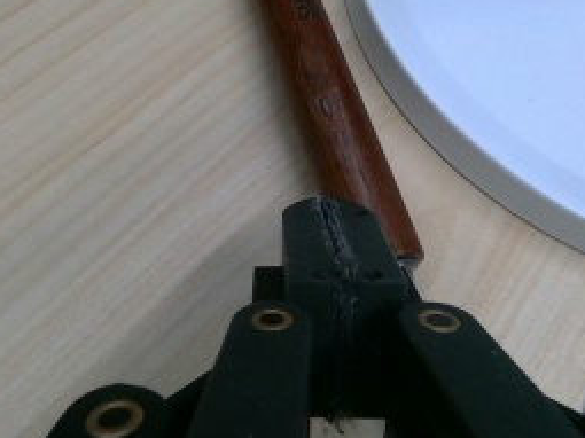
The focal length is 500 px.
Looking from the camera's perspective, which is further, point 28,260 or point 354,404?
point 28,260

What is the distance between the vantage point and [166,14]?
0.482ft

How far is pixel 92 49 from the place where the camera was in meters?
0.141

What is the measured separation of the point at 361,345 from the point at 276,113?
78 mm

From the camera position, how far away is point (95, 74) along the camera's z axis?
0.138 metres

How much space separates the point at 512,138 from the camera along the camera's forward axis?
127 mm

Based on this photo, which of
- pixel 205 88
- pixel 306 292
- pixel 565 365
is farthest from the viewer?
pixel 205 88

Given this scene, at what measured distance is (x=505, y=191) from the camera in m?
0.126

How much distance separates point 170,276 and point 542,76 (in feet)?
0.367

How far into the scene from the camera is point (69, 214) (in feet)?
0.402

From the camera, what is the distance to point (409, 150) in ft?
0.445

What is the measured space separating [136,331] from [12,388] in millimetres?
29

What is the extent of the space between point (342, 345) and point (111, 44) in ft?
0.369

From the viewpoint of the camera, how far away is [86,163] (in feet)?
0.419

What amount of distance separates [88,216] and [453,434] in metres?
0.099

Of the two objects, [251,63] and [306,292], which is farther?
[251,63]

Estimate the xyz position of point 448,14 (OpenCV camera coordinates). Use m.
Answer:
(0.044, -0.058, 0.141)

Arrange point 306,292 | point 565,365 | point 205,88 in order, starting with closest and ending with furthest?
point 306,292, point 565,365, point 205,88

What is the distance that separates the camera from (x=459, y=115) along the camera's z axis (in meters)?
0.127

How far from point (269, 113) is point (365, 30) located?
1.45 inches

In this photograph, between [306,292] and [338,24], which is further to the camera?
[338,24]

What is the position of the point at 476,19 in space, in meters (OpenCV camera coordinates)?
(0.052, -0.057, 0.141)

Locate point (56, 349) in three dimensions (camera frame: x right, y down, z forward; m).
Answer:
(-0.053, 0.029, 0.111)
